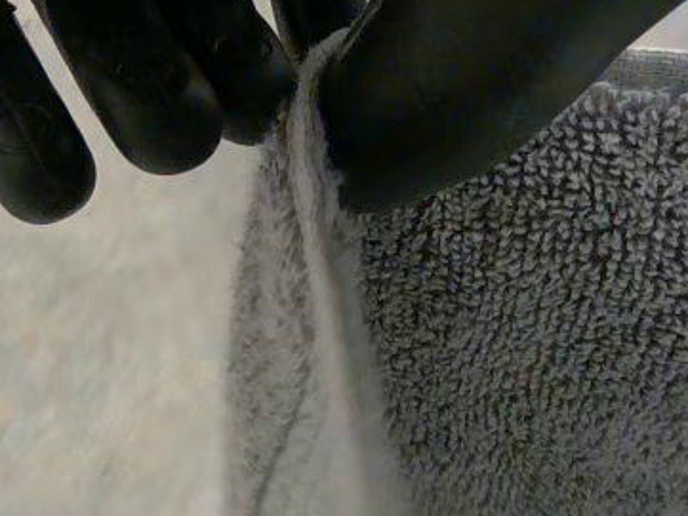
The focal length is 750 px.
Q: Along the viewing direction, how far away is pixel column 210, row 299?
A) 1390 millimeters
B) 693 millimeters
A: B
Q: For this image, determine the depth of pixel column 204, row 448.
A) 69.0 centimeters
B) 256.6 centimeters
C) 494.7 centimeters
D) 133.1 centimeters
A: A
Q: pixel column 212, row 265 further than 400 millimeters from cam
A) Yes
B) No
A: A
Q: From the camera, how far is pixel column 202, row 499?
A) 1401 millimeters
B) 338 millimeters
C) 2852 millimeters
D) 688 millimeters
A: D
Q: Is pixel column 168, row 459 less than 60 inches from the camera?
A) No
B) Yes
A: B
